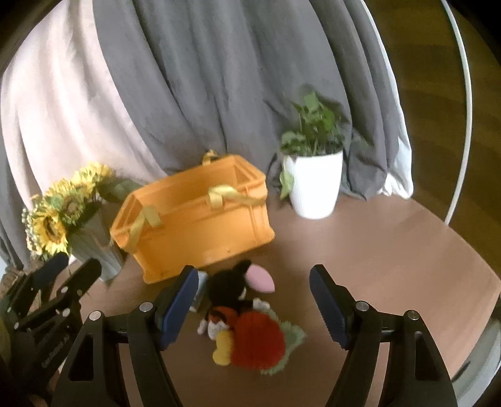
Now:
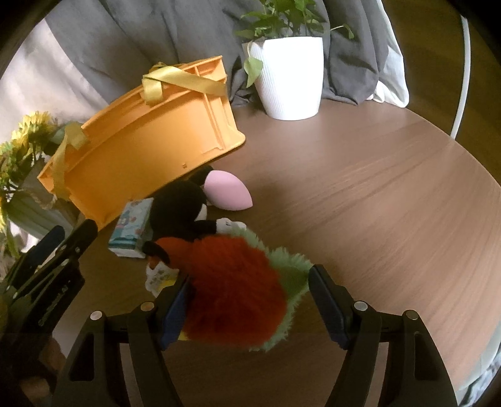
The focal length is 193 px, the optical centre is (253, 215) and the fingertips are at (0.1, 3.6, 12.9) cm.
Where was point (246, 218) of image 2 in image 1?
[271, 298]
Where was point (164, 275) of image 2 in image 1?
[222, 329]
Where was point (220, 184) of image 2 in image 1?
[256, 274]
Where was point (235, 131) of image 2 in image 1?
[268, 230]
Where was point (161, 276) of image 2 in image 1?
[220, 329]
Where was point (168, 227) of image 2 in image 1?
[220, 299]
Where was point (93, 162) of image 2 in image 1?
[161, 236]
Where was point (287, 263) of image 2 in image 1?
[289, 330]
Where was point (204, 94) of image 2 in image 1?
[250, 206]
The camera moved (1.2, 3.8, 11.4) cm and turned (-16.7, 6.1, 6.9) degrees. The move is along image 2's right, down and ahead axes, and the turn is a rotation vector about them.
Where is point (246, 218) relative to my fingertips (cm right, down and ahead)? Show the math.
In image 1: (271, 298)
Lens distortion: too large to triangulate
Estimated depth ≈ 19.8 cm
Right of the camera = (x - centre x) × depth / focal length = (246 - 253) × 19.8 / 193 = -0.7 cm
Down from the camera = (y - centre y) × depth / focal length = (218 - 215) × 19.8 / 193 = 0.3 cm
Offset = (right, down, depth) - fingertips = (-0.7, 0.3, 19.8) - (0.1, 3.6, 12.9) = (-0.8, -3.3, 6.9) cm
Between the fingers? no
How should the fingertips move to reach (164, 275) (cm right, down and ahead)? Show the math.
In image 1: (222, 329)
Lens distortion: too large to triangulate
Estimated depth ≈ 11.5 cm
Right of the camera ≈ -5.9 cm
Down from the camera ≈ 4.1 cm
Offset = (right, down, depth) - fingertips = (-5.9, 4.1, 11.5) - (0.1, 3.6, 12.9) = (-6.0, 0.5, -1.4) cm
Between the fingers? no
